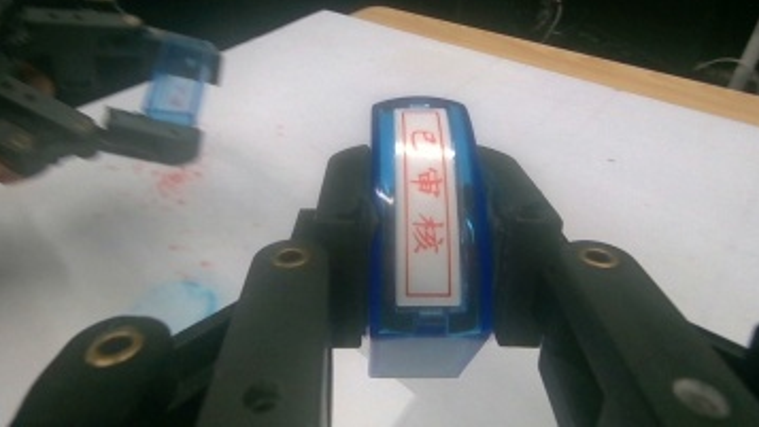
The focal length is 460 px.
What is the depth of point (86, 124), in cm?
19.4
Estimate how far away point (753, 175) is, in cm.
31.3
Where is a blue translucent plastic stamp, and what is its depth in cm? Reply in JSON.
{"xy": [432, 260], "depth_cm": 8.4}
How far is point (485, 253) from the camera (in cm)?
8.5
